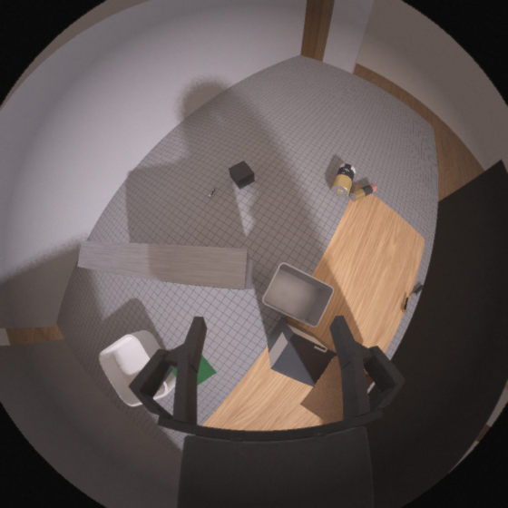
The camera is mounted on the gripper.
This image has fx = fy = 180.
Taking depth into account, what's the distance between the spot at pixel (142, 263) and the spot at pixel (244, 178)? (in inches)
Roughly 8.4 inches
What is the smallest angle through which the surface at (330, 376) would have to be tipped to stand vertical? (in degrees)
Roughly 52°
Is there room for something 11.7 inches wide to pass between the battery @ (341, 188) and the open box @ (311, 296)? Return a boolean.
False
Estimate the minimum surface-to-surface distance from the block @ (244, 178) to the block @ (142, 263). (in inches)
Roughly 5.5 inches
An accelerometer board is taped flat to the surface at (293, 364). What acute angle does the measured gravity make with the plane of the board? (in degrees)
Roughly 90°
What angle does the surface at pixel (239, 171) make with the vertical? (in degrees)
Roughly 90°
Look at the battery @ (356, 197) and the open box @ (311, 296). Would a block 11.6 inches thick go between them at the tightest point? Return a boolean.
False
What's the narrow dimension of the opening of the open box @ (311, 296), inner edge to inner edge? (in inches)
Roughly 2.1 inches
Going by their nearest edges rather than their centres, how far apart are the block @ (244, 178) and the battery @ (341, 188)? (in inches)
Roughly 5.5 inches
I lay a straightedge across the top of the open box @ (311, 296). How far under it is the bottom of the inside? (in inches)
Roughly 2.2 inches
